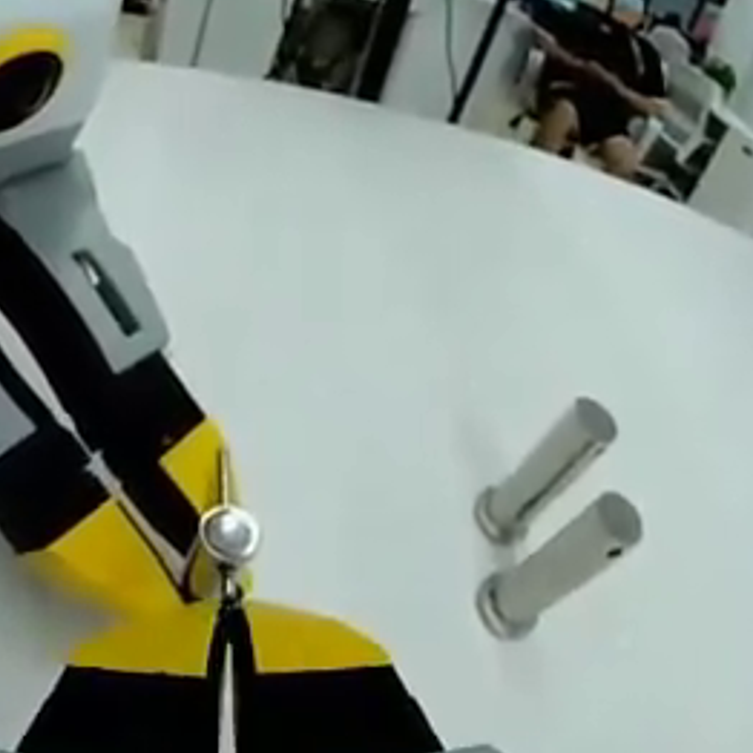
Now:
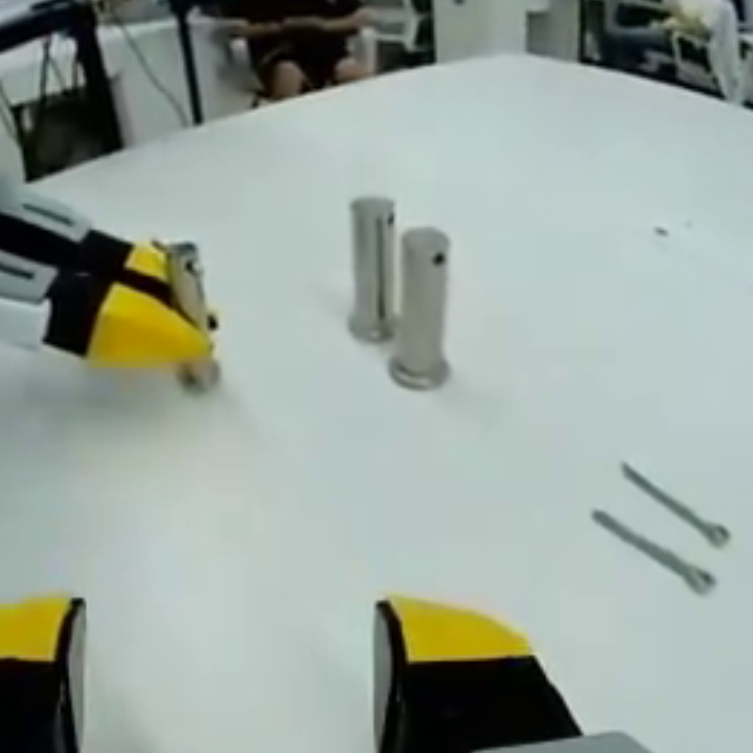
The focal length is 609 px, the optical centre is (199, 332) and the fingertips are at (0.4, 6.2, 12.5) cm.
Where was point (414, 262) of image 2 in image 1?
[591, 525]
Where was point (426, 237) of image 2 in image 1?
[622, 514]
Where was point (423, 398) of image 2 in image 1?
[492, 646]
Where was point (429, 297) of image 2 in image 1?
[575, 568]
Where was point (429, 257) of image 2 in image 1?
[609, 544]
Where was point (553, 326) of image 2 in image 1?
[650, 636]
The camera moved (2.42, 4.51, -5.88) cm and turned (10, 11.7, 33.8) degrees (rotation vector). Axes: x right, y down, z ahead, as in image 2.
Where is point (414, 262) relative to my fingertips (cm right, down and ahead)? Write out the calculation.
Match in image 1: (591, 525)
Lens distortion: significant, but it mostly cancels in the depth
Corrected for the turn = (591, 525) rotated by (-10, -11.7, -33.8) degrees = (514, 409)
Disparity in y = 409 − 262 = 147 px
Pixels from centre = 409 − 332 = 77 px
Depth = (focal length × move down − pixels from centre × move ahead) / disparity = (609 × 4.51 − 77 × (-5.88)) / 147 = (2746.59 − (-452.76)) / 147 = 3199.35 / 147 = 21.8 cm
Right of the camera ≈ 8.1 cm
Down from the camera ≈ -2.6 cm
Offset = (right, down, depth) − fingertips = (8.1, -2.6, 21.8) − (0.4, 6.2, 12.5) = (7.7, -8.8, 9.3) cm
Between the fingers? no
